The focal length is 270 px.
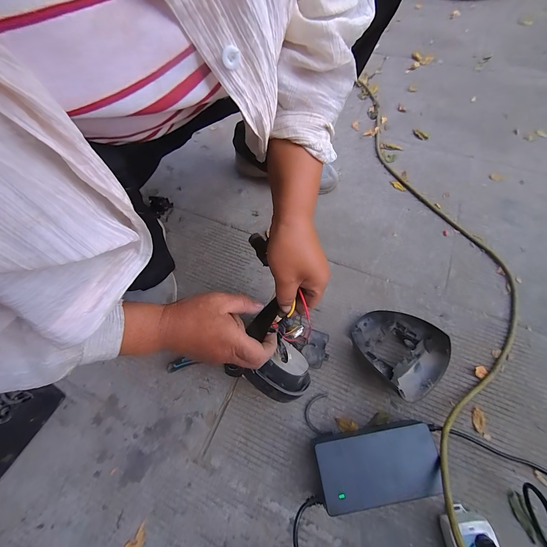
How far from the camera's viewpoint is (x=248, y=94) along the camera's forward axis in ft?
0.645

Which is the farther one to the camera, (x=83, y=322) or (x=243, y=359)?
(x=243, y=359)

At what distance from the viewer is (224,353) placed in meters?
0.291

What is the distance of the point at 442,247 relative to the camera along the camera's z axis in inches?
20.88

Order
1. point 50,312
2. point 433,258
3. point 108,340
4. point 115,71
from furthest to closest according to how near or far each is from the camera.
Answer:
point 433,258 > point 108,340 > point 50,312 > point 115,71

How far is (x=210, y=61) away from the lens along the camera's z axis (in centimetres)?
17.5

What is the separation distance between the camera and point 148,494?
1.261 feet

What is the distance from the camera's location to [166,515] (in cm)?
37.2

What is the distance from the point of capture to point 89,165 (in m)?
0.158

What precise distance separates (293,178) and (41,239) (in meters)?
0.210

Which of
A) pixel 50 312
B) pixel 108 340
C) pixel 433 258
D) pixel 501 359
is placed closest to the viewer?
pixel 50 312

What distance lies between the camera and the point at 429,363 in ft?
1.366

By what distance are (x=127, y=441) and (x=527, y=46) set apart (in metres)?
1.547

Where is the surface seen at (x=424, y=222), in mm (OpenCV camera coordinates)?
(319, -108, 563)

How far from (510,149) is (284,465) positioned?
0.865m

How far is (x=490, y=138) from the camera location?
2.220 feet

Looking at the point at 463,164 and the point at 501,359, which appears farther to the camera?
the point at 463,164

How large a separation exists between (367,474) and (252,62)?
1.461ft

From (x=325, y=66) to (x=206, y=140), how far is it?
1.849ft

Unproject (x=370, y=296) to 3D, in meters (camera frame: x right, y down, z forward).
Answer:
(0.181, 0.042, 0.495)

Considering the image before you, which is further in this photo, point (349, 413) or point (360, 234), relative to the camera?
point (360, 234)

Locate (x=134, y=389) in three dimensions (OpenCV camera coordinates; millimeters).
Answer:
(-233, 196, 447)

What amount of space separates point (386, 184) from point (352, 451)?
1.771 feet
